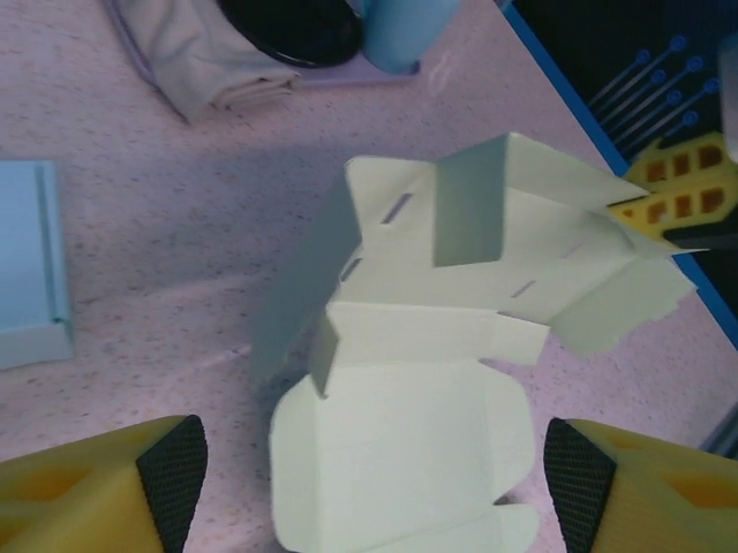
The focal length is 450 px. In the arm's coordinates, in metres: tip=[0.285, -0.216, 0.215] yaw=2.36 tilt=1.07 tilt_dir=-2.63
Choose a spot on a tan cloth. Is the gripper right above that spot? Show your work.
Tan cloth: pixel (203, 63)
Where the gripper would land: (216, 499)
Gap right in the image ≈ -0.069 m
Gap up in the image ≈ 0.285 m
Image right, in the arm's axes = (cos(yaw), sin(yaw)) = (cos(2.36), sin(2.36)) = (-0.710, 0.704)
Image up, in the arm's axes = (-sin(yaw), cos(yaw)) = (-0.704, -0.710)
Move = gap right × image right + gap up × image up = -0.069 × (-0.710, 0.704) + 0.285 × (-0.704, -0.710) = (-0.152, -0.251) m
Goal = tip + move = (0.285, -0.216) + (-0.152, -0.251) = (0.133, -0.467) m
Length of the move = √((-0.152)² + (-0.251)²) = 0.293 m
Lined up (within 0.02 m)? 0.293 ≥ 0.02, so no
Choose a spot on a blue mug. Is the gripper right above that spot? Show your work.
Blue mug: pixel (400, 28)
Where the gripper would land: (216, 499)
Gap right in the image ≈ 0.091 m
Gap up in the image ≈ 0.420 m
Image right, in the arm's axes = (cos(yaw), sin(yaw)) = (cos(2.36), sin(2.36)) = (-0.710, 0.704)
Image up, in the arm's axes = (-sin(yaw), cos(yaw)) = (-0.704, -0.710)
Move = gap right × image right + gap up × image up = 0.091 × (-0.710, 0.704) + 0.420 × (-0.704, -0.710) = (-0.360, -0.234) m
Goal = tip + move = (0.285, -0.216) + (-0.360, -0.234) = (-0.075, -0.450) m
Length of the move = √((-0.360)² + (-0.234)²) = 0.429 m
Lined up (within 0.02 m)? 0.429 ≥ 0.02, so no
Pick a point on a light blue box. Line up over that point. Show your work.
Light blue box: pixel (35, 300)
Where the gripper would land: (216, 499)
Gap right in the image ≈ -0.109 m
Gap up in the image ≈ 0.082 m
Image right, in the arm's axes = (cos(yaw), sin(yaw)) = (cos(2.36), sin(2.36)) = (-0.710, 0.704)
Image up, in the arm's axes = (-sin(yaw), cos(yaw)) = (-0.704, -0.710)
Move = gap right × image right + gap up × image up = -0.109 × (-0.710, 0.704) + 0.082 × (-0.704, -0.710) = (0.020, -0.135) m
Goal = tip + move = (0.285, -0.216) + (0.020, -0.135) = (0.305, -0.351) m
Length of the move = √(0.020² + (-0.135)²) = 0.136 m
Lined up to begin with (within 0.02 m)? 0.136 ≥ 0.02, so no
